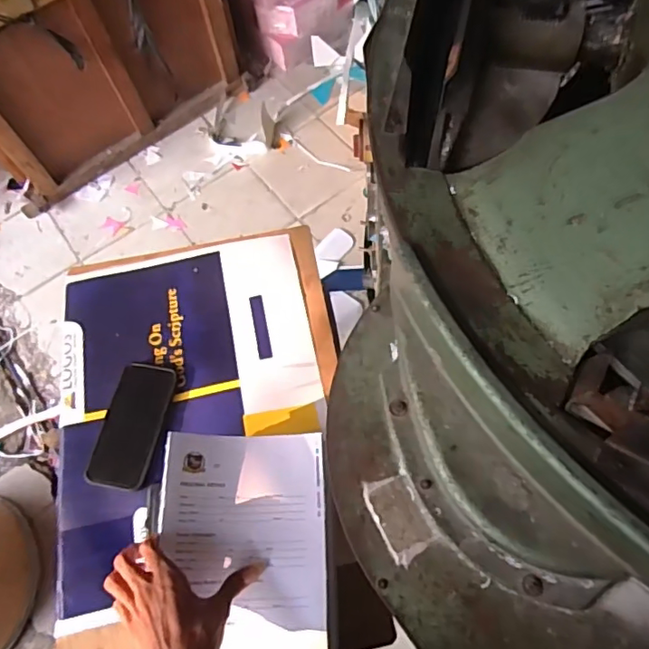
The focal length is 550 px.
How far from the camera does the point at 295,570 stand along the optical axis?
60.6 centimetres

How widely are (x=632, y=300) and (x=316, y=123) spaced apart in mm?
1601

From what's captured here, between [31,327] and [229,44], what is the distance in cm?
110.4

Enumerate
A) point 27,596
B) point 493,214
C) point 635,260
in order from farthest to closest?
point 27,596, point 493,214, point 635,260

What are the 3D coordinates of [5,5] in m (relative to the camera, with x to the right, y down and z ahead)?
(-0.769, -0.770, 1.311)

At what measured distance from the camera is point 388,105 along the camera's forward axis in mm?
636

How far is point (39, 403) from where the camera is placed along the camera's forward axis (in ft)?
5.113

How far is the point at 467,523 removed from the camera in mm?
507

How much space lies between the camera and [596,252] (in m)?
0.501

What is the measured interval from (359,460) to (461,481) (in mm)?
98

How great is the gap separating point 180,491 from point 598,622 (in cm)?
42.4

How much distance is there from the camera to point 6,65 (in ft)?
4.690

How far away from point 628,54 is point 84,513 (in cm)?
87.8

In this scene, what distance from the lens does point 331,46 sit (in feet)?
6.673

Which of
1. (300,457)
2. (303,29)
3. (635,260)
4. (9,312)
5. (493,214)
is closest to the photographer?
(635,260)

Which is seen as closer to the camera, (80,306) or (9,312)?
(80,306)

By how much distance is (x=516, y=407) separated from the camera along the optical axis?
462 mm

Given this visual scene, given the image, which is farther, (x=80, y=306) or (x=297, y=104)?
(x=297, y=104)

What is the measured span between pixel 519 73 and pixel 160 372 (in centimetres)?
64.6

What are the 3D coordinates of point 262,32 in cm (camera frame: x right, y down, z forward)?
(-22.0, -105.0, 194.1)

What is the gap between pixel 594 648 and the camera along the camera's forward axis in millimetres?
467

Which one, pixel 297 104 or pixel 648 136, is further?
pixel 297 104

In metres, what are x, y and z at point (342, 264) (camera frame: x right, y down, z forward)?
(0.054, -0.178, 1.618)
